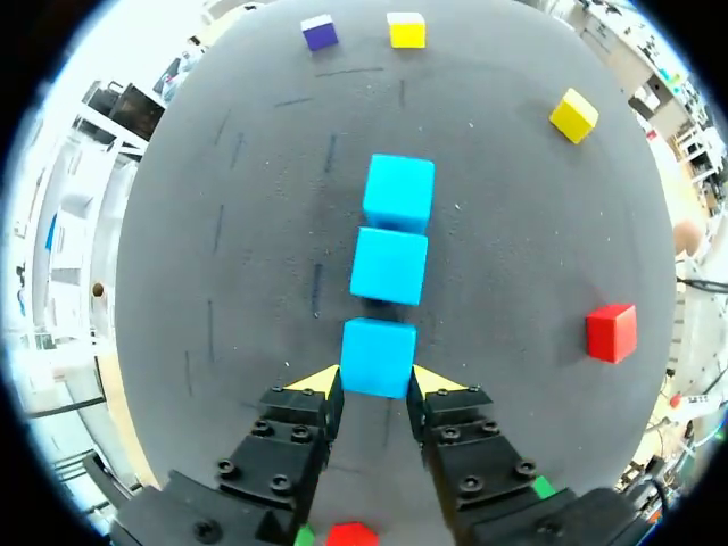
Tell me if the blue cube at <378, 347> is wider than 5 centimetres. No.
